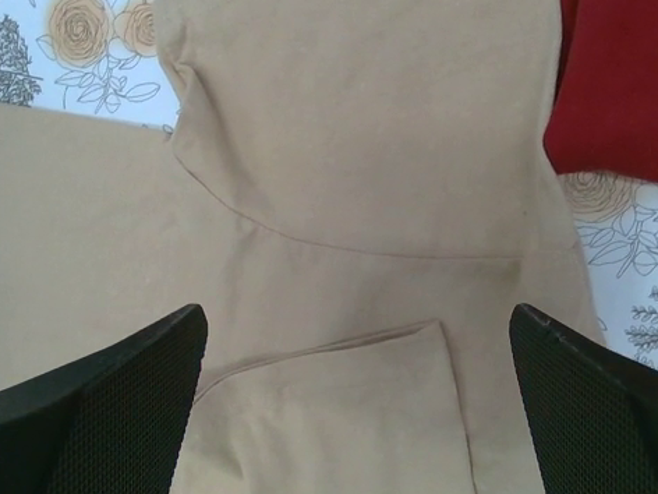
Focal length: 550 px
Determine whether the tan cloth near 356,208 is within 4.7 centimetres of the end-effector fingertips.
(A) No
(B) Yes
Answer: A
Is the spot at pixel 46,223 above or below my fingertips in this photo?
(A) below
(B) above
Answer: B
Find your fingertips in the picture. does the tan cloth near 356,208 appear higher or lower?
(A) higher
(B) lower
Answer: A
